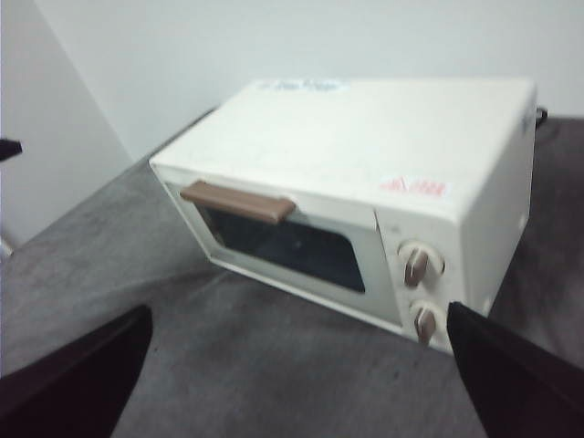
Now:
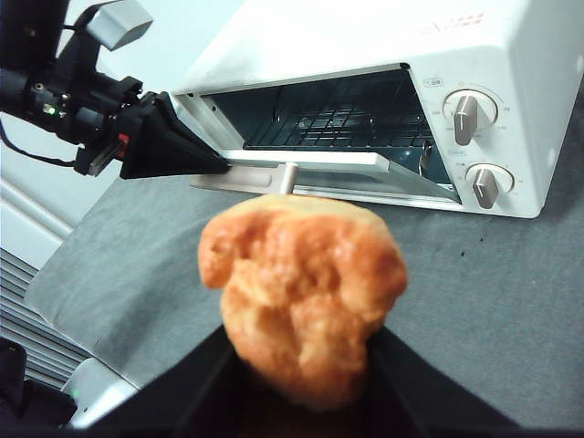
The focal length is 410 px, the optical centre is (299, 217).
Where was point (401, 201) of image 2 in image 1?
[348, 309]
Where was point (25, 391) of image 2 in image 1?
out of view
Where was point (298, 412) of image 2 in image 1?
moved
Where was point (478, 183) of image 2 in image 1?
[419, 321]
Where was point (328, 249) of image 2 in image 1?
out of view
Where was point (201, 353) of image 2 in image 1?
on the gripper
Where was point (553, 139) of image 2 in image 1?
[489, 288]
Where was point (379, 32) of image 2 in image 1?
[354, 169]
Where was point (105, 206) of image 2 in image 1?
[49, 238]
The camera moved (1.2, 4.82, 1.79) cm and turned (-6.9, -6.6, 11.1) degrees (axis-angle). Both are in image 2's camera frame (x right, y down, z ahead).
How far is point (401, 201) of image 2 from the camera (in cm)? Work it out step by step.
In image 1: (348, 309)
Lens distortion: small
Corrected for the turn = (348, 309) rotated by (6.9, 6.6, -11.1) degrees = (407, 244)
Disparity in y = 244 - 201 = 43 px
Pixels from centre = 244 - 217 = 27 px
Depth = (focal length * move down - pixels from centre * move ahead) / disparity = (410 * 4.82 - 27 * 1.79) / 43 = (1976.2 - 48.33) / 43 = 1927.87 / 43 = 44.8 cm
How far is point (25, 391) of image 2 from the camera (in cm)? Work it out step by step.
In image 1: out of view, so can't triangulate
Depth by eye ≈ 48.2 cm
